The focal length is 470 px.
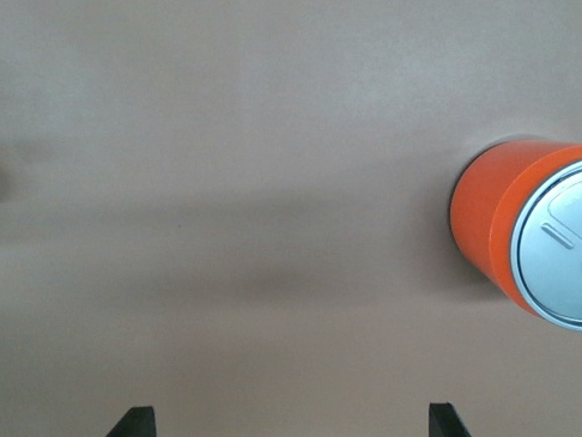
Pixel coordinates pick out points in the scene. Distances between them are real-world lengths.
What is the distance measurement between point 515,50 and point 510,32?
0.86 inches

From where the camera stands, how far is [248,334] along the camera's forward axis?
659 millimetres

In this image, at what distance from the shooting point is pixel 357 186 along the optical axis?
605 millimetres

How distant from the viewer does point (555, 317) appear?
0.406m

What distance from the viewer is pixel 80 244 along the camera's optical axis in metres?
0.658

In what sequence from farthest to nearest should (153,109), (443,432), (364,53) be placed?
1. (153,109)
2. (364,53)
3. (443,432)

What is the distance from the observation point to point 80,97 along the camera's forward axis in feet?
2.033

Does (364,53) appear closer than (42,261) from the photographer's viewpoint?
Yes

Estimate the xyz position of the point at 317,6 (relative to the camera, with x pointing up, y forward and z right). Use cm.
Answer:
(25.6, 57.0, 3.4)

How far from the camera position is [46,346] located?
2.278ft

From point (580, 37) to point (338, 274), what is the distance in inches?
16.51

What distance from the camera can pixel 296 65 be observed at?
0.585 metres

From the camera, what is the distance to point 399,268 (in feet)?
2.030

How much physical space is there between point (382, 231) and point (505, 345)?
0.242m

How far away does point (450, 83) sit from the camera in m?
0.569

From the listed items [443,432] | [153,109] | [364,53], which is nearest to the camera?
[443,432]

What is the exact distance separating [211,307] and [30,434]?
36.8 centimetres

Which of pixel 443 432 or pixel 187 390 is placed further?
pixel 187 390

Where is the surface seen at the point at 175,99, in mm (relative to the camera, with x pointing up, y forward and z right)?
(150, 609, -146)

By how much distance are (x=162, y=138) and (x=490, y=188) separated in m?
0.408

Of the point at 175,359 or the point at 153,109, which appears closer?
the point at 153,109

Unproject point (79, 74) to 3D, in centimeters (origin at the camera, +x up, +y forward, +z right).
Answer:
(18.2, 61.5, -26.7)

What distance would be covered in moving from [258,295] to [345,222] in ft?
0.522
